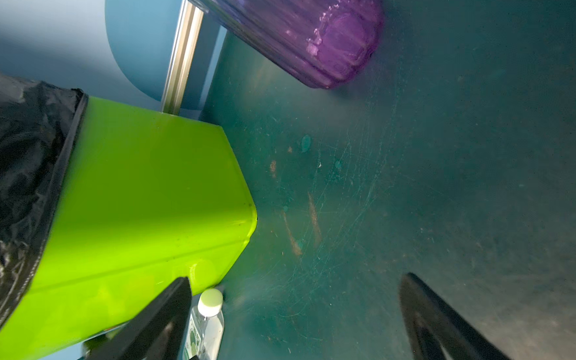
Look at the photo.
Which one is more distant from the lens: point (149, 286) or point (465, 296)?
Point (149, 286).

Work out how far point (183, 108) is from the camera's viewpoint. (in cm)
49.0 centimeters.

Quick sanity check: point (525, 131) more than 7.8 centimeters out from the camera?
Yes.

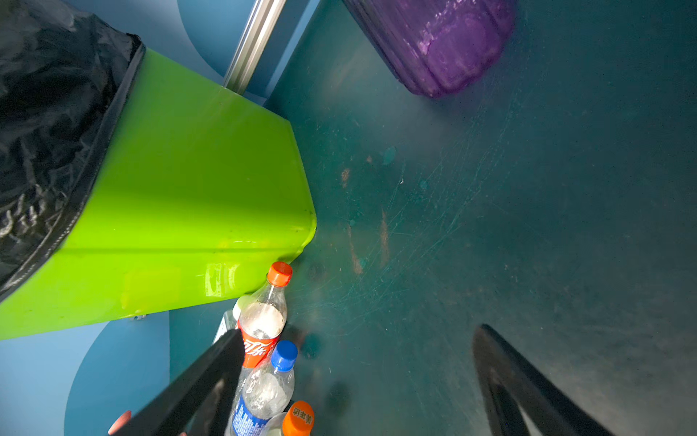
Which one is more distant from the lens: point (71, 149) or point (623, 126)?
Point (71, 149).

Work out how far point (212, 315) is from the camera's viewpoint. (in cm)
55.3 centimeters.

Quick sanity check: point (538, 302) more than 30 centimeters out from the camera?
No.

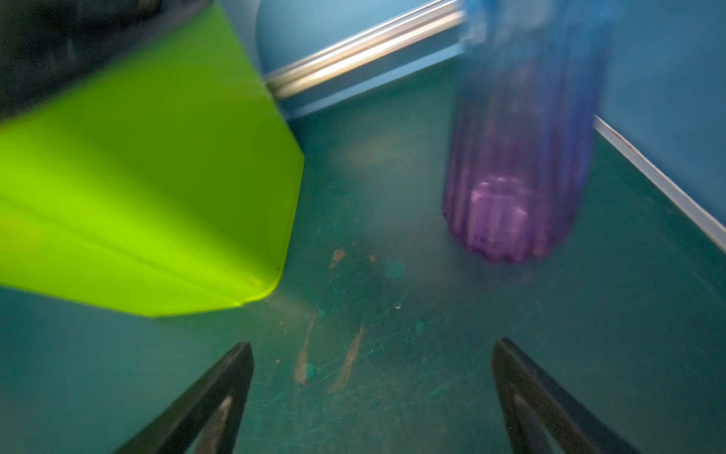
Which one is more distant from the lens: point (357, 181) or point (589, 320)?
Point (357, 181).

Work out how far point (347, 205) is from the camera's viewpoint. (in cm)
32.1 centimeters.

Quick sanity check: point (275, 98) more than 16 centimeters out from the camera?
Yes.

